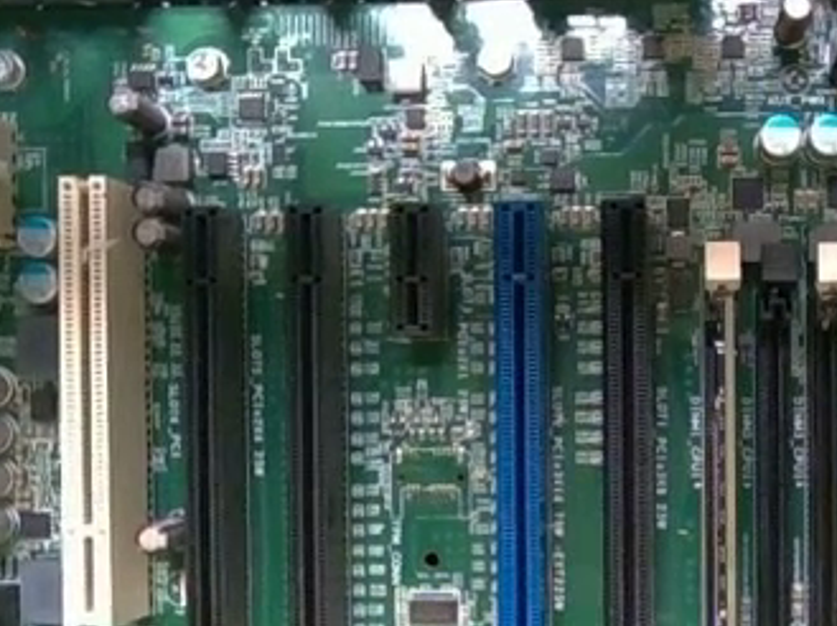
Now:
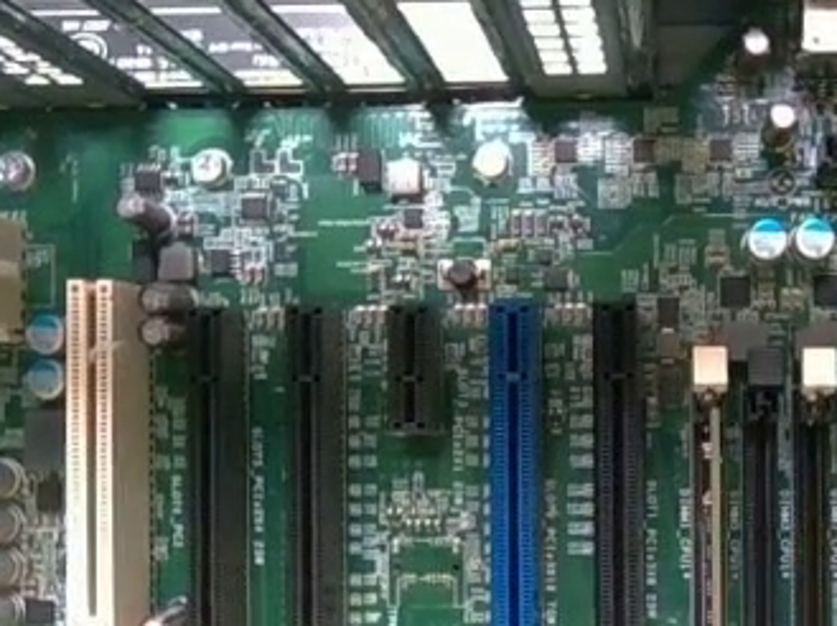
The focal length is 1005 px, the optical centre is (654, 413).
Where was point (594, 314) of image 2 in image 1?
[601, 215]
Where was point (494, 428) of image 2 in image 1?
[500, 332]
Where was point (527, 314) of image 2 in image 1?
[534, 212]
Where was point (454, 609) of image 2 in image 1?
[458, 520]
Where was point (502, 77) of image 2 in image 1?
out of view
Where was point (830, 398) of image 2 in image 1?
out of view
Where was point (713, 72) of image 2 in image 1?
out of view
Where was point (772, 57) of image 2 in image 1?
out of view
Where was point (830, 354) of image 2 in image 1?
out of view
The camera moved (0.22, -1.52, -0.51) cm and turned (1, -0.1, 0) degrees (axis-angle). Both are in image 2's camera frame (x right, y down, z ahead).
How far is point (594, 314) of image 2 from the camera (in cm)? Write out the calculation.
Match in image 1: (601, 215)
Lens distortion: small
Without the rotation = (601, 215) rotated by (-1, 0.1, 0) degrees = (603, 233)
Disparity in y = 233 - 314 = -81 px
Pixels from centre = 233 - 413 = -180 px
Depth = (focal length * move down - pixels from centre * move ahead) / disparity = (1005 * (-1.52) - (-180) * (-0.51)) / (-81) = (-1527.6 - 91.8) / (-81) = -1619.4 / (-81) = 20.0 cm
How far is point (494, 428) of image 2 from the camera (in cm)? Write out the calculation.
Match in image 1: (500, 332)
Lens distortion: small
Without the rotation = (500, 332) rotated by (-1, 0.1, 0) degrees = (502, 350)
Disparity in y = 350 - 428 = -78 px
Pixels from centre = 350 - 413 = -63 px
Depth = (focal length * move down - pixels from centre * move ahead) / disparity = (1005 * (-1.52) - (-63) * (-0.51)) / (-78) = (-1527.6 - 32.13) / (-78) = -1559.73 / (-78) = 20.0 cm
